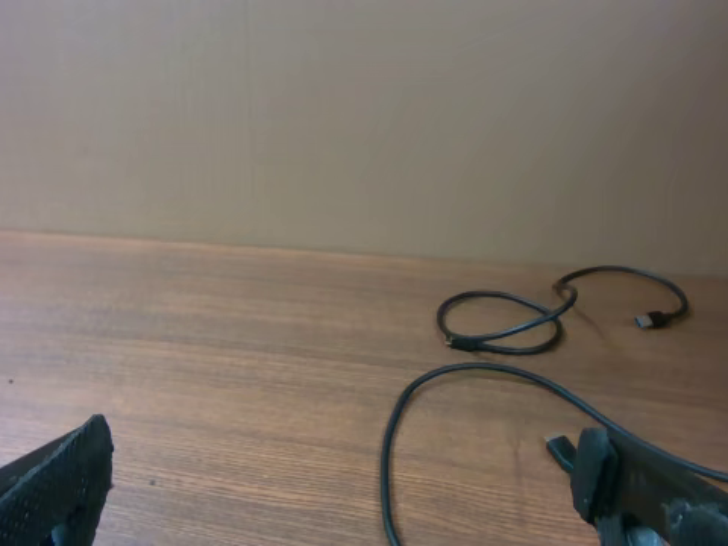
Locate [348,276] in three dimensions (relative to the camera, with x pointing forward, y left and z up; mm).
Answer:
(583, 19, -4)

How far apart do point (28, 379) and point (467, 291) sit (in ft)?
1.399

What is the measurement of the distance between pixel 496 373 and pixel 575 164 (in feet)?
0.940

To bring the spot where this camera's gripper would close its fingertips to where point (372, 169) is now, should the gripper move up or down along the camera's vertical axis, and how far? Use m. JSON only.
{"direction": "up", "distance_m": 0.160}

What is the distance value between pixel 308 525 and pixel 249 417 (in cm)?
10.2

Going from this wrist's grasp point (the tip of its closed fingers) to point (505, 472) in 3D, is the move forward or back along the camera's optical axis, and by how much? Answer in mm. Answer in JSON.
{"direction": "forward", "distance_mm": 231}

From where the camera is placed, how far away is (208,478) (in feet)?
1.026

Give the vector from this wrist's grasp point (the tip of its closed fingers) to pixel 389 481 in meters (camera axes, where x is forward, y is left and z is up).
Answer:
(0.221, -0.019, -0.099)

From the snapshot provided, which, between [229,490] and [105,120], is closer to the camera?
[229,490]

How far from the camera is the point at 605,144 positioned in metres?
0.554

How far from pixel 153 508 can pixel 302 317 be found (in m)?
0.234

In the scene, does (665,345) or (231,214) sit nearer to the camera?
(665,345)

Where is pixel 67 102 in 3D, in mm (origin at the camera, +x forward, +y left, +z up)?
(605, 375, 215)

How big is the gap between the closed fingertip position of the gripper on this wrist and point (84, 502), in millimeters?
48

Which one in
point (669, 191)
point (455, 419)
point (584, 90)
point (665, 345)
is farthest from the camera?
point (669, 191)

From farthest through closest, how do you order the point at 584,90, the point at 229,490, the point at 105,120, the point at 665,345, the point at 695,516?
the point at 105,120 > the point at 584,90 > the point at 665,345 > the point at 229,490 > the point at 695,516

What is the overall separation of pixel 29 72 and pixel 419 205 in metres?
0.513

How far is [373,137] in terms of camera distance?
580 mm

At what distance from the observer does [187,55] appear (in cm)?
56.4

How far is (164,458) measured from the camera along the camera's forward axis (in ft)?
1.073

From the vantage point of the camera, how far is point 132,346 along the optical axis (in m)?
0.443

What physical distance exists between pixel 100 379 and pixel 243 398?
12.4 cm

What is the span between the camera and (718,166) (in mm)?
549

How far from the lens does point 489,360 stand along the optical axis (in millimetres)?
437

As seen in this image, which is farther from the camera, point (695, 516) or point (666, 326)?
point (666, 326)

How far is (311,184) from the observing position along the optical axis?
2.013ft

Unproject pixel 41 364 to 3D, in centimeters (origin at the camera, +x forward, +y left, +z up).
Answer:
(41.3, 27.8, -7.9)
